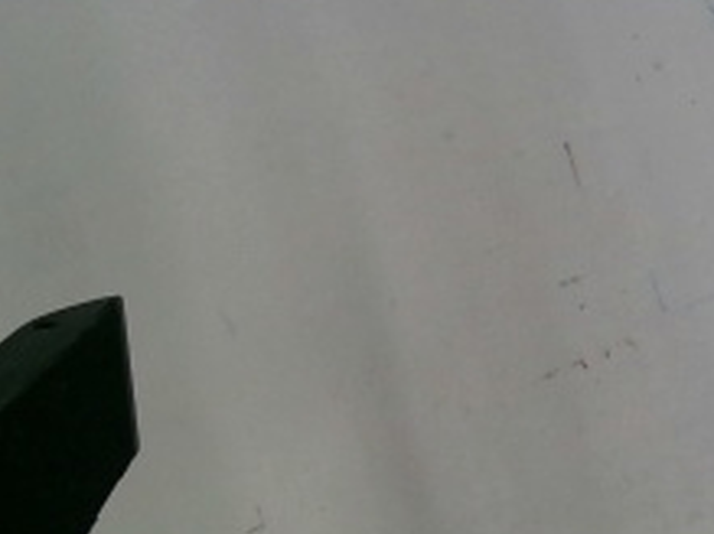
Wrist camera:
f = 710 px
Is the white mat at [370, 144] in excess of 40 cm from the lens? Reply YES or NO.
NO
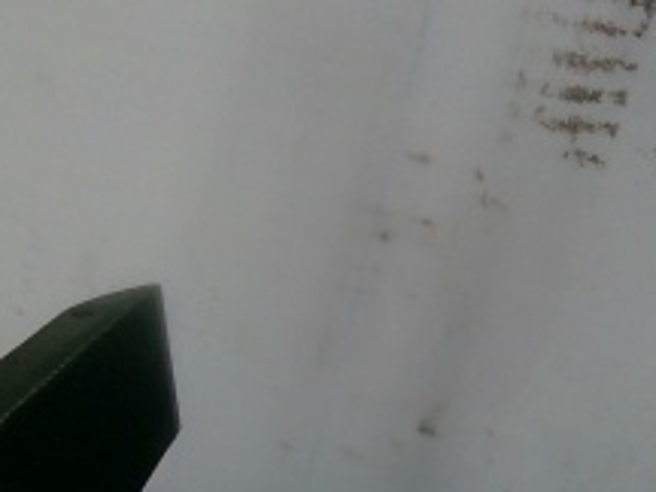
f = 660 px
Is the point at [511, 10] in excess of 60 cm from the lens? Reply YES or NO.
NO
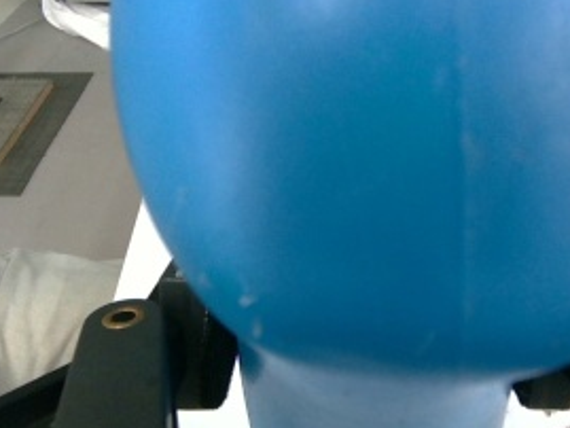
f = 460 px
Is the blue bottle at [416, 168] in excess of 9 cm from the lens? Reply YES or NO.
NO
